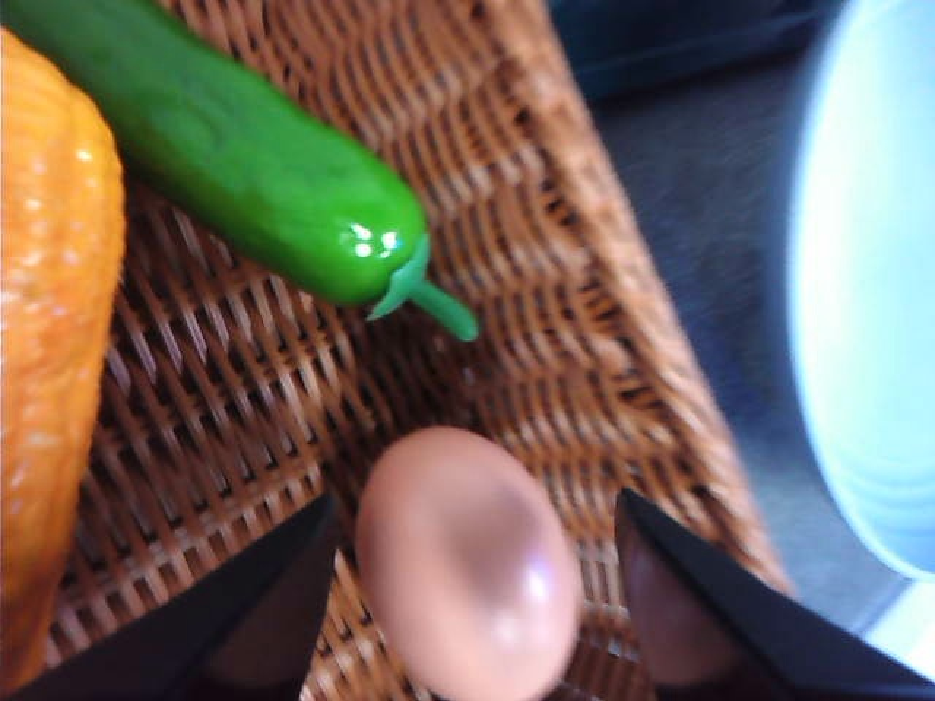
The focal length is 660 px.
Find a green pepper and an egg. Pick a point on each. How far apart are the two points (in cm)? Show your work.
Green pepper: at (300, 197), depth ≈ 12.6 cm
Egg: at (465, 558), depth ≈ 13.0 cm
Gap across the image ≈ 7.6 cm
Depth gap = 13.0 - 12.6 = 0.4 cm
Distance = sqrt(gap across the image^2 + depth gap^2) = sqrt(7.6^2 + 0.4^2) = 7.6 cm
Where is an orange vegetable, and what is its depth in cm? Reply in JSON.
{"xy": [63, 190], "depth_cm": 10.1}
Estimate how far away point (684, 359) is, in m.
0.142
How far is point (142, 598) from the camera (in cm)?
13.9
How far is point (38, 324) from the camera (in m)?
0.098
